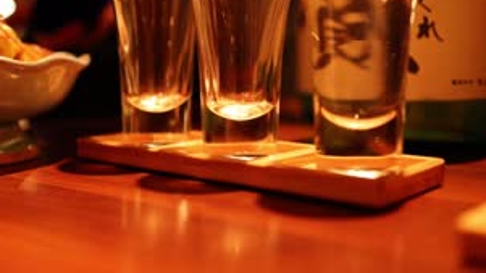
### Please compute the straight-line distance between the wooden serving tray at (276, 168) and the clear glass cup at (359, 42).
around 63 mm

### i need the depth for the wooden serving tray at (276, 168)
around 408 mm

